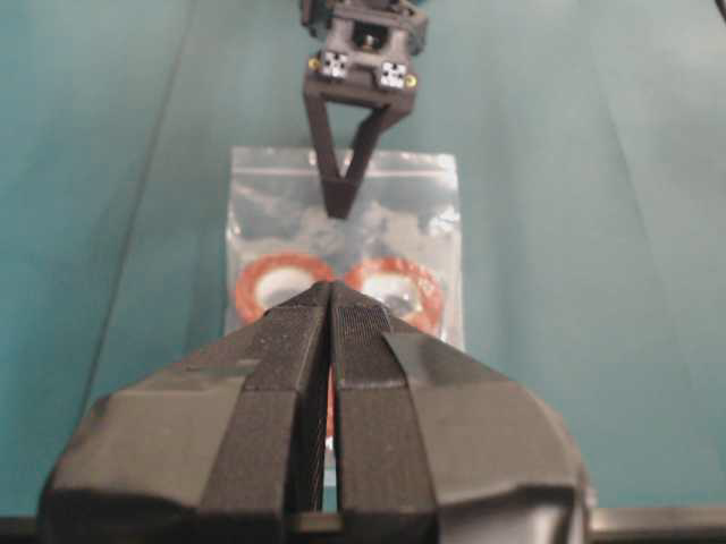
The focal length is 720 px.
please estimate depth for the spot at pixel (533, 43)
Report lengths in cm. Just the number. 56.9
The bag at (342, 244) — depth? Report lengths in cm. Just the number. 41.9
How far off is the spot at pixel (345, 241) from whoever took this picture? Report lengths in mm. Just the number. 420
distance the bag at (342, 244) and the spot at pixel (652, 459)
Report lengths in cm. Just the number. 19.8
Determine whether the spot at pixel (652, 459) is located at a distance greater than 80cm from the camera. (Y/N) N
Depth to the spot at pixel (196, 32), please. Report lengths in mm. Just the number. 571
